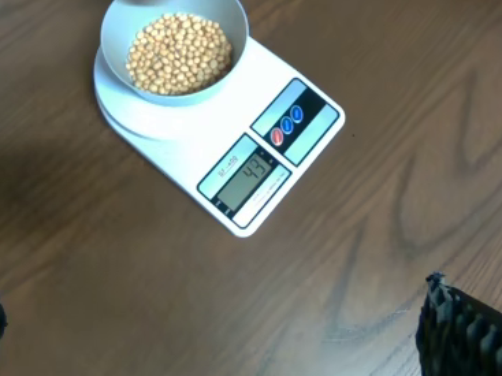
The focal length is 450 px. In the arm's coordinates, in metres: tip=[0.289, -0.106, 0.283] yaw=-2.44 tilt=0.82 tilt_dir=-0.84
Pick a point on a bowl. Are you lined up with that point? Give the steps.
Bowl: pixel (230, 8)
Spot straight below the gripper: (219, 319)
Error right in the picture: about 0.010 m
Error up in the picture: about 0.250 m
Picture right, in the arm's axes = (cos(yaw), sin(yaw)) = (cos(-2.44), sin(-2.44)) = (-0.764, -0.645)
Picture up, in the arm's axes = (-sin(yaw), cos(yaw)) = (0.645, -0.764)
Move = error right * picture right + error up * picture up = 0.010 * (-0.764, -0.645) + 0.250 * (0.645, -0.764) = (0.154, -0.197) m
New position = tip + move = (0.289, -0.106) + (0.154, -0.197) = (0.443, -0.303) m
Distance to move = sqrt(0.154^2 + (-0.197)^2) = 0.250 m
Lined up (within 0.02 m)? 0.250 >= 0.02, so no
